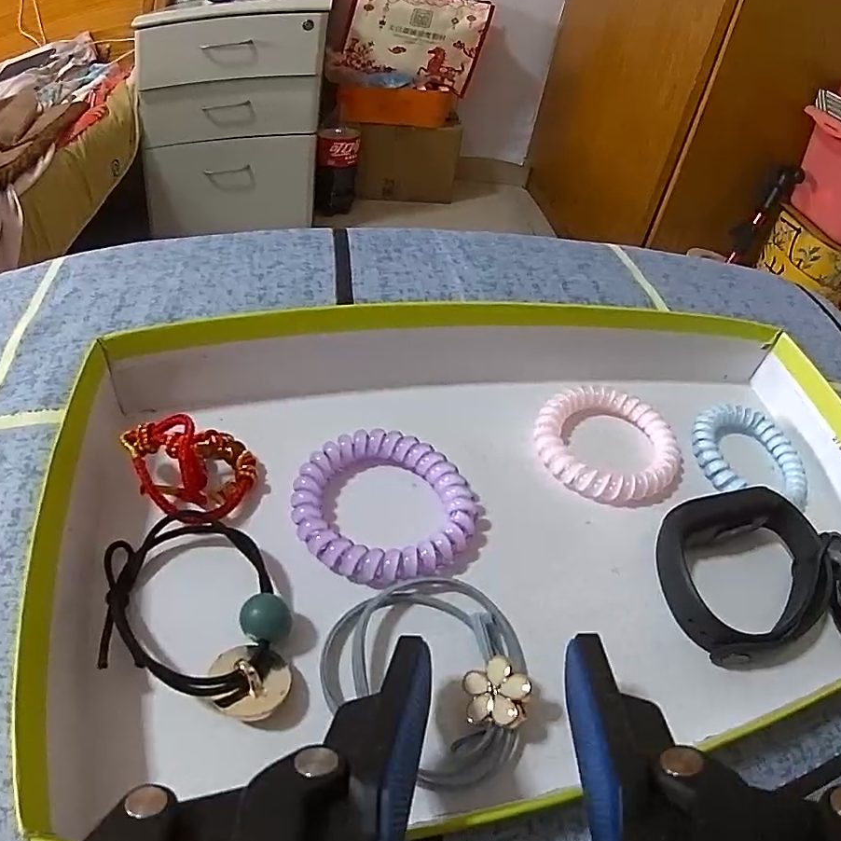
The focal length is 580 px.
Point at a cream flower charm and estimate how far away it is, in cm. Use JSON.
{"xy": [501, 689], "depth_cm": 12.7}
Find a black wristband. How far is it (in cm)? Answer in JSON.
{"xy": [702, 521], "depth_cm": 16.9}
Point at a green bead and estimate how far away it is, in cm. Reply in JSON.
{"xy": [262, 613], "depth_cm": 12.8}
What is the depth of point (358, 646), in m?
0.14
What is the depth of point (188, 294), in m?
0.21
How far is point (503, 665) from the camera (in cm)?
13.0
